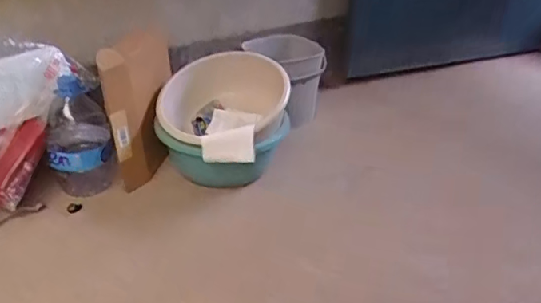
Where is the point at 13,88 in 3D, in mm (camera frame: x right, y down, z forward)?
(-603, -148, 1203)

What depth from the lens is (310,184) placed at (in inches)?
55.02

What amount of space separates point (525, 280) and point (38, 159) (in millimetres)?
1353

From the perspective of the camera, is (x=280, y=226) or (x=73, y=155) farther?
(x=280, y=226)

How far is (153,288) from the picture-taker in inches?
40.74

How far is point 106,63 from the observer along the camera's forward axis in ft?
3.828

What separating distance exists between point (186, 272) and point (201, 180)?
0.299 m

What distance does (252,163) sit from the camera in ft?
4.058

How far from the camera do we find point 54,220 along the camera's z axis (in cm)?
122.7

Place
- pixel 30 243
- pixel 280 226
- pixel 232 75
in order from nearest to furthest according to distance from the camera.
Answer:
pixel 30 243
pixel 232 75
pixel 280 226

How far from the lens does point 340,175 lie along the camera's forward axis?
4.786 feet

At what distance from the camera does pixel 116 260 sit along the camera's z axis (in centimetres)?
111.9

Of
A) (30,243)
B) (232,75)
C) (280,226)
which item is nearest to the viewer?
(30,243)

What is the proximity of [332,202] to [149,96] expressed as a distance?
63.7 cm

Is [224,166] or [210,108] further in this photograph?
[210,108]

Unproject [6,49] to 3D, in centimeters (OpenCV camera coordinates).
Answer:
(-62.7, -24.2, 121.7)

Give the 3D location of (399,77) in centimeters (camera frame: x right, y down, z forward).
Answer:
(47.1, -27.0, 186.6)

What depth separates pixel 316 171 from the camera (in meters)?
1.365

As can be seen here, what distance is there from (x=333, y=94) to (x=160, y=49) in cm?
69.5

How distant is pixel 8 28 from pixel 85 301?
2.203ft

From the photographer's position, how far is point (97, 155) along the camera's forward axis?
127.0 cm

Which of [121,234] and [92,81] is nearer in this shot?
[121,234]

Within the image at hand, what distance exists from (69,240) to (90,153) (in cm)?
21.9
